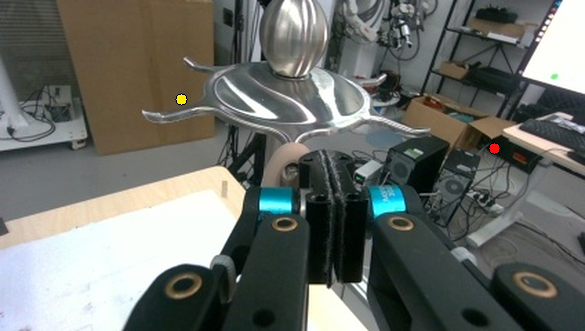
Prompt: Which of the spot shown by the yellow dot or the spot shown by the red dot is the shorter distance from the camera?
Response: the spot shown by the yellow dot

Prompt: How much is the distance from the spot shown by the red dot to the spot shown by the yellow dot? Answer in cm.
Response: 242 centimeters

